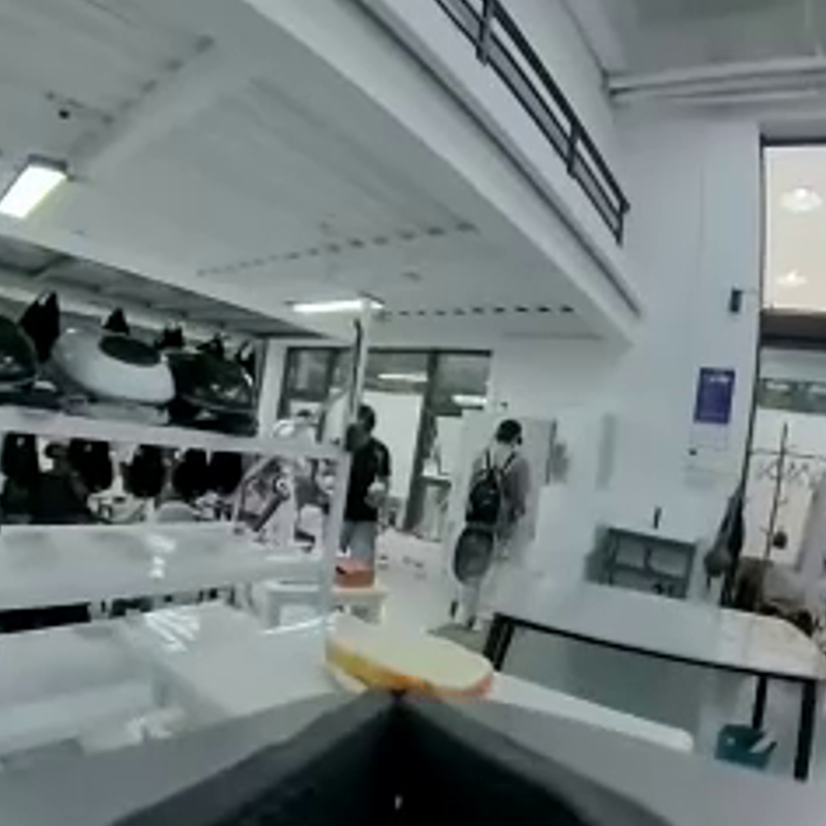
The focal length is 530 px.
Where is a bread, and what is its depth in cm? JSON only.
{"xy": [407, 666], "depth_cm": 43.5}
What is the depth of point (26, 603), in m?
1.066
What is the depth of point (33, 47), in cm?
155.8
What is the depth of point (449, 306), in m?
5.230
